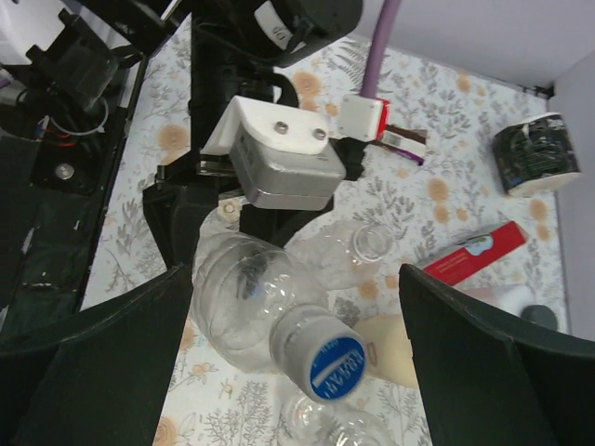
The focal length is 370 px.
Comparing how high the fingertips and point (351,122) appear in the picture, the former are lower.
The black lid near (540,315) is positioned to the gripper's right.
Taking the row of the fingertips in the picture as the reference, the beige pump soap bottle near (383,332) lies below it.
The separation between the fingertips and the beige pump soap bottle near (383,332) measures 11.0 inches.
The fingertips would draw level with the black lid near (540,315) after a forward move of 3.2 inches.
